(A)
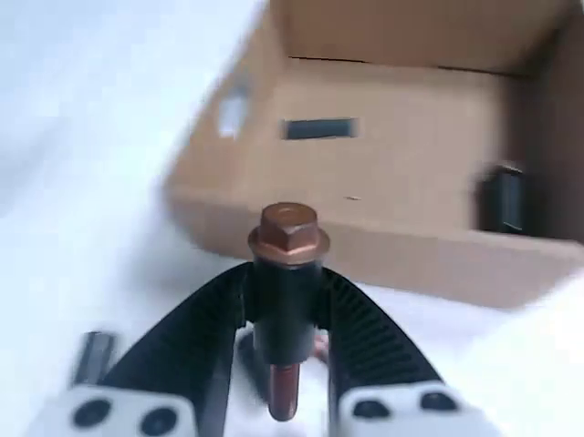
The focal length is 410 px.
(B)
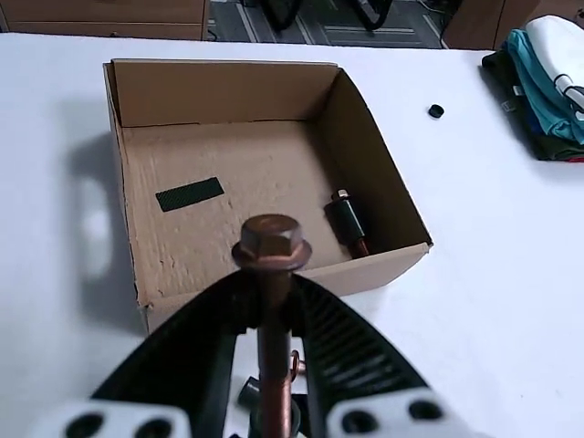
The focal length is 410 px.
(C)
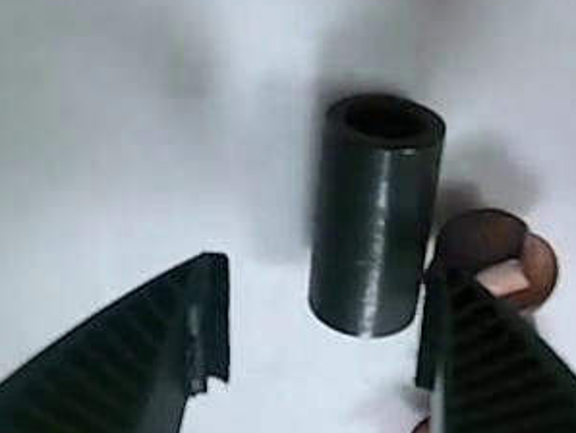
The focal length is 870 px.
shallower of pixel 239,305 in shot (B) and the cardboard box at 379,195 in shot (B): pixel 239,305 in shot (B)
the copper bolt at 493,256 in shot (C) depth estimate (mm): 133
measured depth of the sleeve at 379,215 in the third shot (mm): 118
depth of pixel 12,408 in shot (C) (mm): 100
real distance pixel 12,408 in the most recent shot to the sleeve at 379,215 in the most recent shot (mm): 52
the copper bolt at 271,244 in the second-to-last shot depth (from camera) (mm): 101
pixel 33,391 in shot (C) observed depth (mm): 103
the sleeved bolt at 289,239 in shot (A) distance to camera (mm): 113
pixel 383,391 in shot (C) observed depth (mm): 157
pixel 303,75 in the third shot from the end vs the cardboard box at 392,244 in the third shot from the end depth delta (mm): 144
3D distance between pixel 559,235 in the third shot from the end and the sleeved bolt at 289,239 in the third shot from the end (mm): 160
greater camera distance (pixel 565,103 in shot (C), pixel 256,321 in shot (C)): pixel 256,321 in shot (C)
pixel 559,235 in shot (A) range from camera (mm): 205
